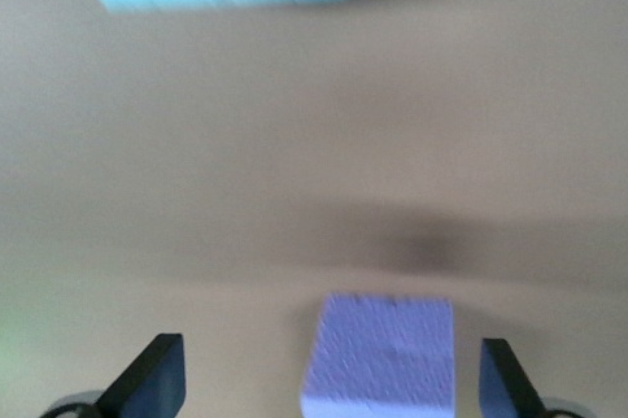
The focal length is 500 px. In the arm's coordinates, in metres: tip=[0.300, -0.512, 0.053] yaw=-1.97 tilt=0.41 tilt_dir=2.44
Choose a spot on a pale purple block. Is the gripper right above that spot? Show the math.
Pale purple block: at (379, 382)
Going straight down, the gripper lands at: (358, 252)
Gap right in the image ≈ 0.014 m
Gap up in the image ≈ -0.019 m
Image right, in the arm's axes = (cos(yaw), sin(yaw)) = (cos(-1.97), sin(-1.97)) = (-0.389, -0.921)
Image up, in the arm's axes = (-sin(yaw), cos(yaw)) = (0.921, -0.389)
Move = gap right × image right + gap up × image up = 0.014 × (-0.389, -0.921) + (-0.019) × (0.921, -0.389) = (-0.023, -0.006) m
Goal = tip + move = (0.300, -0.512) + (-0.023, -0.006) = (0.277, -0.518) m
Distance to move = √((-0.023)² + (-0.006)²) = 0.024 m
Lined up (within 0.02 m)? 0.024 ≥ 0.02, so no
